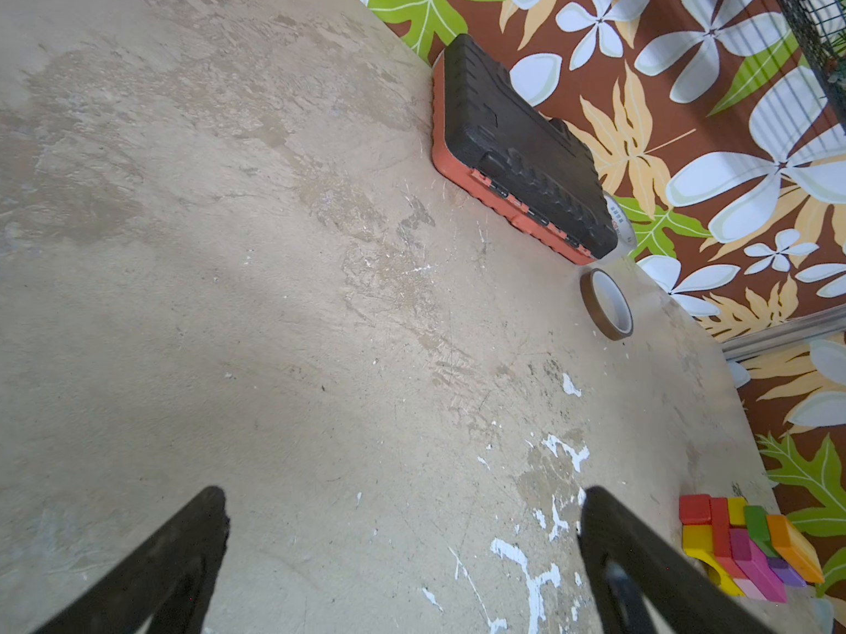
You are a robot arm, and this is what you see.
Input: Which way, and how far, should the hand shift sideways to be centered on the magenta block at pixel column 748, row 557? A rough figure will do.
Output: Right: 32 cm
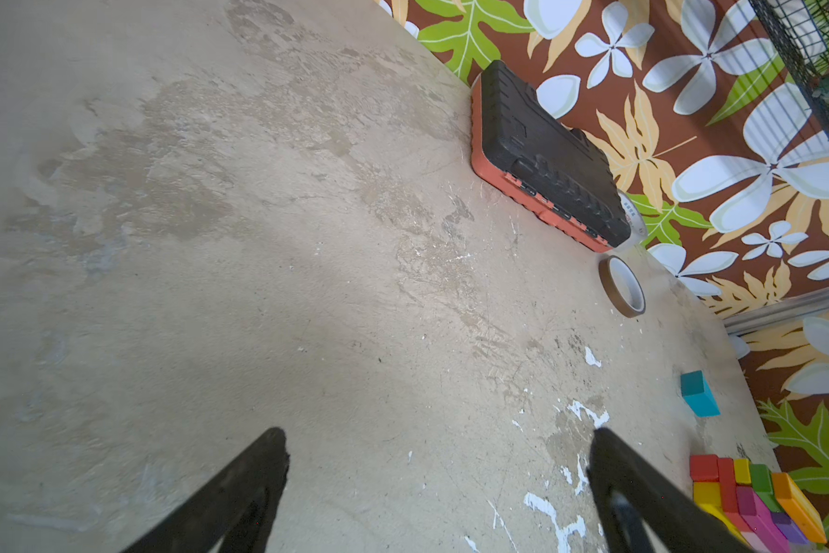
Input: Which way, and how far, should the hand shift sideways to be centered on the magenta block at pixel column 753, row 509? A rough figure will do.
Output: Right: 33 cm
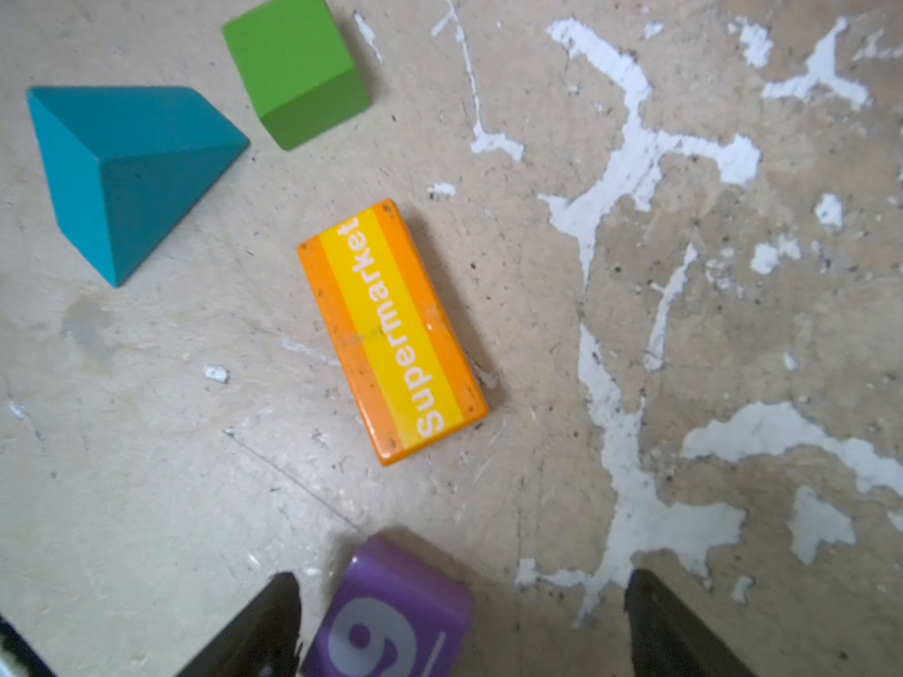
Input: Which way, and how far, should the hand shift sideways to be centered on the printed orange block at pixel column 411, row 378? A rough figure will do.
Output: Left: 1 cm
